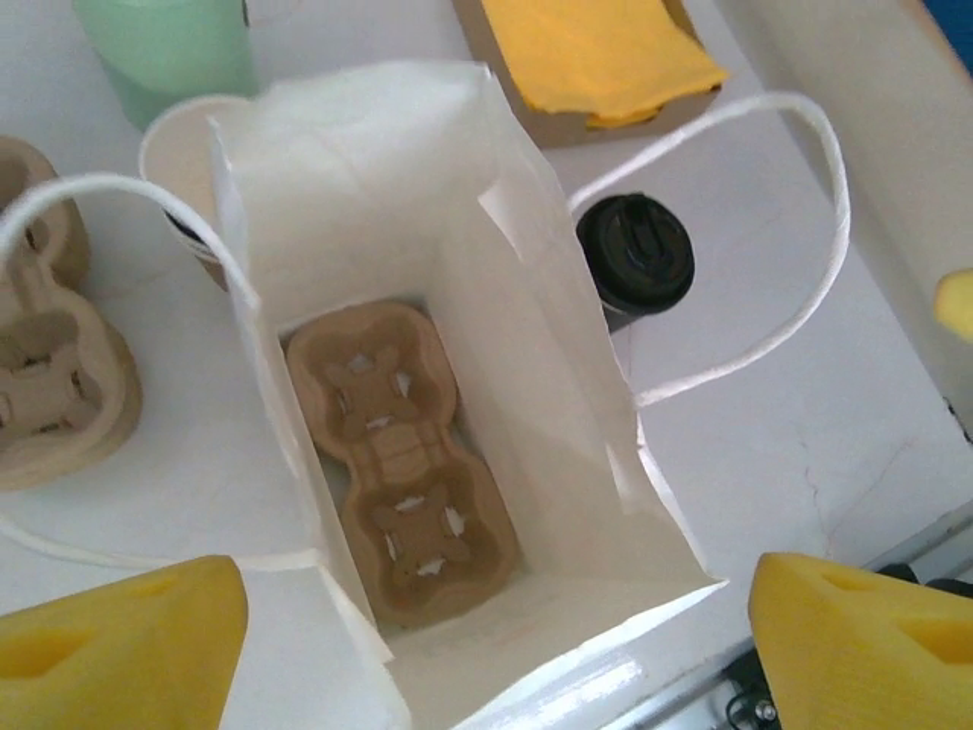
Suppose the image is a map with north at the top. Is the brown cardboard cup carrier north of the black-lidded takeout coffee? Answer: no
Ranked by vertical place in the image, with rank 1 nearest the top edge, which of the brown cardboard cup carrier or the black-lidded takeout coffee has the higher-numbered rank? Answer: the brown cardboard cup carrier
To hold on to the black-lidded takeout coffee for as long as possible while panning, which way should the camera go, left or right? Answer: right
To avoid crossing, the arm entering from the image's left edge should take which object, the brown cardboard cup carrier or the black-lidded takeout coffee? Answer: the brown cardboard cup carrier
Seen from the wrist camera, if a straight sideways move brings the gripper against the brown cardboard cup carrier, which side of the brown cardboard cup carrier, right or left, stays untouched? Answer: left
